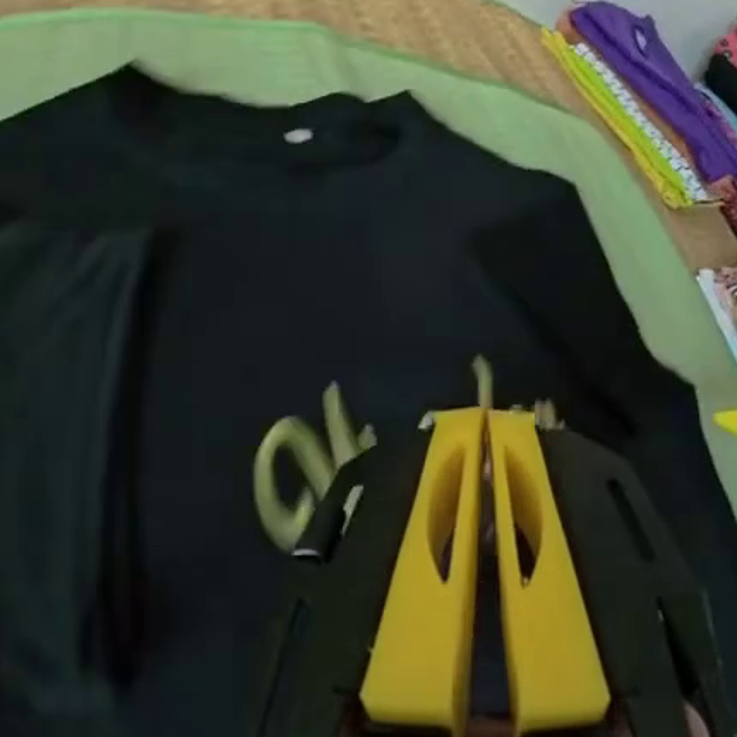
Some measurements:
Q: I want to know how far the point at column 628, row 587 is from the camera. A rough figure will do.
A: 66 millimetres
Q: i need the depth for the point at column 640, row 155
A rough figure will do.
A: 673 millimetres
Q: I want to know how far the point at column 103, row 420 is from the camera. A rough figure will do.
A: 201 millimetres
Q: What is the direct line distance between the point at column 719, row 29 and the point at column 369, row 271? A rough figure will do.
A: 1161 millimetres
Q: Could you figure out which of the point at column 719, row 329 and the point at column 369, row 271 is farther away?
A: The point at column 719, row 329
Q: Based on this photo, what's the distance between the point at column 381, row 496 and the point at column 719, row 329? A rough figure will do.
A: 673 millimetres
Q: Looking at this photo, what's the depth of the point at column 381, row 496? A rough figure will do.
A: 94 millimetres
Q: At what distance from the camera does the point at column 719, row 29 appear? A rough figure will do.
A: 772 millimetres
